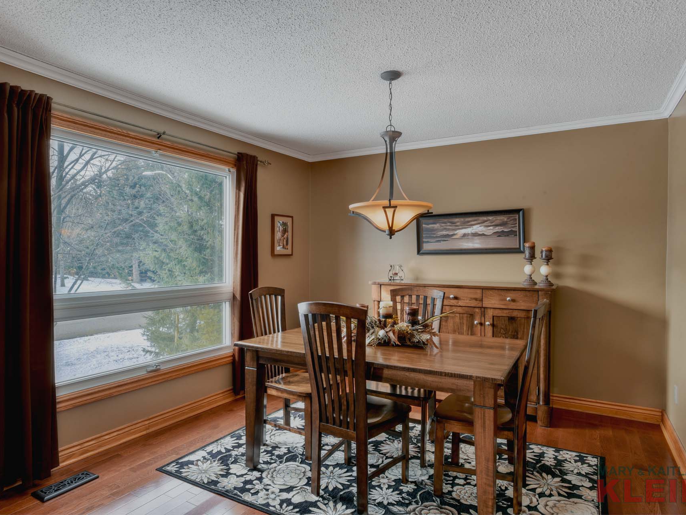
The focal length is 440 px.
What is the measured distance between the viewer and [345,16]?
2136 millimetres

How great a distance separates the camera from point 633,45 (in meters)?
2.46

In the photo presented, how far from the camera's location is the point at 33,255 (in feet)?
8.37

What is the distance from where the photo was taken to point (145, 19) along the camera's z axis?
2.16m

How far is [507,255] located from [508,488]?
217cm

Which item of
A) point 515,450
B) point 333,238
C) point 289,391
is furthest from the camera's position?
point 333,238

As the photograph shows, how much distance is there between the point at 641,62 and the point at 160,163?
3.36 metres

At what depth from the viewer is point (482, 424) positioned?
207cm

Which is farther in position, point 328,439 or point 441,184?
point 441,184

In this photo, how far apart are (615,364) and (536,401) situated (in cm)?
79

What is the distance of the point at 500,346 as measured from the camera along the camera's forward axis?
271 centimetres

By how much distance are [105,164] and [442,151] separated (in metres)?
3.04

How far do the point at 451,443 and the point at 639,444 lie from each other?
1498 millimetres

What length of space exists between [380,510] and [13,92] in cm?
306

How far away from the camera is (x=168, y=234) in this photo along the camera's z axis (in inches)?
141

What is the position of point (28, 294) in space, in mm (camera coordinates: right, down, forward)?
(-1785, 211, 2482)

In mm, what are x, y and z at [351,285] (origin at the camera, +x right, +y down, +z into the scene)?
(91, 313, 4984)

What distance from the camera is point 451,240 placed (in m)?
4.42

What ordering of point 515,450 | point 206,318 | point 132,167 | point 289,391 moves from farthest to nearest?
1. point 206,318
2. point 132,167
3. point 289,391
4. point 515,450

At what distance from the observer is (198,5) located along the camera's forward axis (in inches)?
80.4

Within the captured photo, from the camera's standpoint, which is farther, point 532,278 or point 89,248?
point 532,278

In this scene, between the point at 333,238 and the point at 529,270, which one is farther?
the point at 333,238

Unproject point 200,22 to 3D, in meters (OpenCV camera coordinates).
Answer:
(-0.71, -1.17, 2.20)
